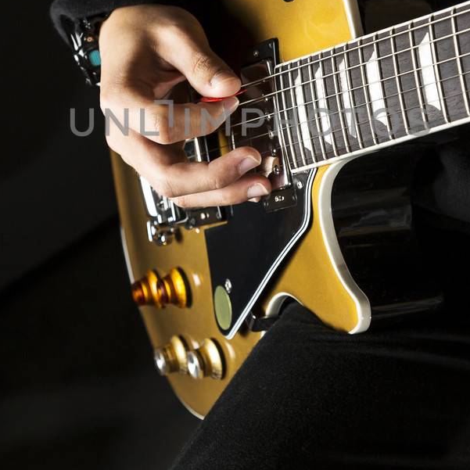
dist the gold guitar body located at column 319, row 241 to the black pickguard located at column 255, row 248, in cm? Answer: Looks like 6 centimeters.
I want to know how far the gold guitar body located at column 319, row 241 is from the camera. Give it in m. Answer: The gold guitar body located at column 319, row 241 sits about 0.60 meters away.
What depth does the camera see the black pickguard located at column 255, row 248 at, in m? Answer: That's 0.65 meters.
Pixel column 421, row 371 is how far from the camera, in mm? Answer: Maybe 593 millimeters.
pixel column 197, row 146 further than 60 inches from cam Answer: No.
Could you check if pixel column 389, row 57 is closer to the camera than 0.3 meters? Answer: No.
